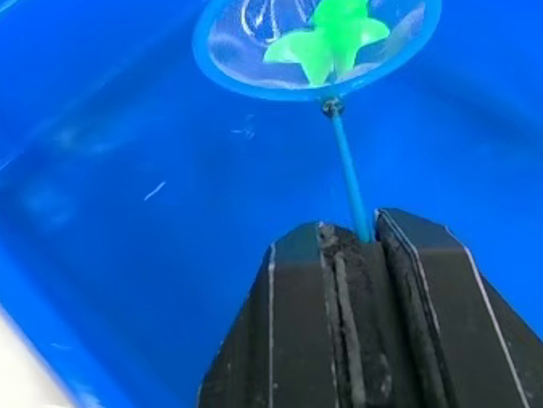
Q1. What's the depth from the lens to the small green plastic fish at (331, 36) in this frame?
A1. 6.9 in

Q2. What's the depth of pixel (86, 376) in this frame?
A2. 5.6 in

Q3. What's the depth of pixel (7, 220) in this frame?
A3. 9.3 in

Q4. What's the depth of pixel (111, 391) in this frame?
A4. 5.5 in

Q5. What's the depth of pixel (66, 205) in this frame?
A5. 9.3 in

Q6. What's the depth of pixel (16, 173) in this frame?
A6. 9.7 in

